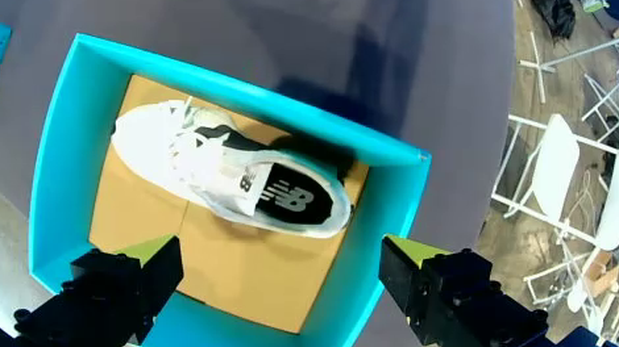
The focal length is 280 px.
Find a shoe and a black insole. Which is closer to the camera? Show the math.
Shoe: pixel (186, 147), depth ≈ 27.1 cm
Black insole: pixel (294, 199), depth ≈ 30.5 cm
Compare the depths: 27.1 < 30.5
Closer: shoe
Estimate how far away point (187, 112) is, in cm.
29.0
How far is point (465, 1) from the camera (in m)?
0.380
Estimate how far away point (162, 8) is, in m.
0.368
